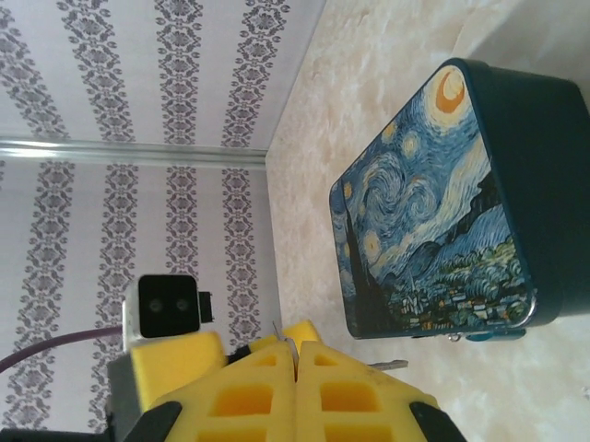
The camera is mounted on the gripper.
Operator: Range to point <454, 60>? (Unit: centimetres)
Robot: 17.2 cm
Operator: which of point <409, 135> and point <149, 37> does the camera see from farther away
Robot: point <149, 37>
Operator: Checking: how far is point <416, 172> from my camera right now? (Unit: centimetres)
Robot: 20.2 cm
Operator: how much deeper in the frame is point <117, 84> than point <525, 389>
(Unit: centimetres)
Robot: 45.5 cm
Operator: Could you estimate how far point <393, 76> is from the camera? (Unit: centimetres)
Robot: 35.6 cm
